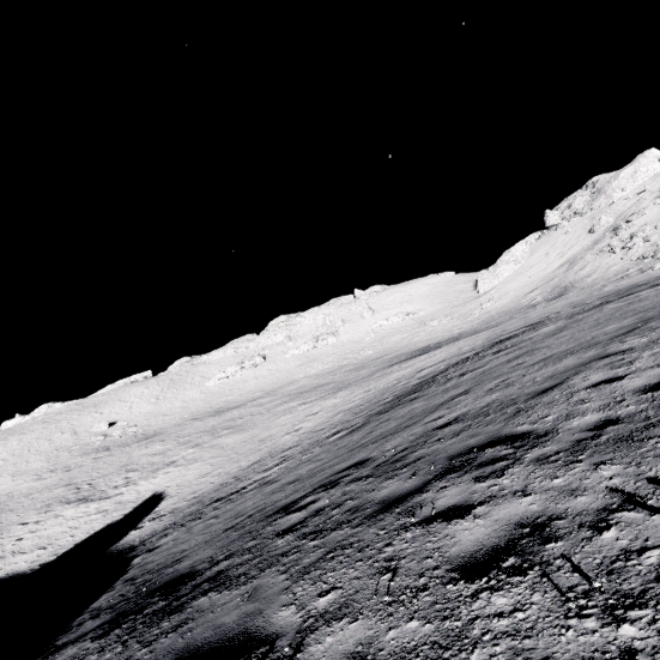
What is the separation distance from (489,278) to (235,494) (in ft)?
211

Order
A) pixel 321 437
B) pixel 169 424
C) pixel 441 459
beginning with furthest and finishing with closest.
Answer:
pixel 169 424 > pixel 321 437 > pixel 441 459

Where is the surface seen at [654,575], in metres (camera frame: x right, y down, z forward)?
(1.88, 1.43, 2.13)

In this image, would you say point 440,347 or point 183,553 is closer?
point 183,553

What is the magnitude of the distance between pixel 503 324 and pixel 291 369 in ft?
135

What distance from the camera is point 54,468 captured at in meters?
50.4

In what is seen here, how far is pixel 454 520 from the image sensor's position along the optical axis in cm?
375

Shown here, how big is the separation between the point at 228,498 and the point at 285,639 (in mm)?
16040

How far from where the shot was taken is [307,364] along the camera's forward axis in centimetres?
7016

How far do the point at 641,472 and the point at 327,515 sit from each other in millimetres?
4230

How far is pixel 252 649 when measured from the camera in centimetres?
309

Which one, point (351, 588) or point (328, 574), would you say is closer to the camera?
point (351, 588)

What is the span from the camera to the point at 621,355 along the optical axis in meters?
7.36

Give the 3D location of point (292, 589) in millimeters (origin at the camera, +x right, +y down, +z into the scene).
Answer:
(-364, 2605, 3783)

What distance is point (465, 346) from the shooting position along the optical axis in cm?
2757

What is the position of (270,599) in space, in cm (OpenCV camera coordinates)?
(-60, 273, 383)

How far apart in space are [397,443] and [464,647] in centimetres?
683

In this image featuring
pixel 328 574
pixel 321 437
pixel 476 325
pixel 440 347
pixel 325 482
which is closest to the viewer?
pixel 328 574

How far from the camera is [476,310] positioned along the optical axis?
198 ft

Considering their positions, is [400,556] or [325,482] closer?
[400,556]

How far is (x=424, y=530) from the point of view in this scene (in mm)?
3819

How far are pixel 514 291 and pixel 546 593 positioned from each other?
64.0 m

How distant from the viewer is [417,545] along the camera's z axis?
358 centimetres
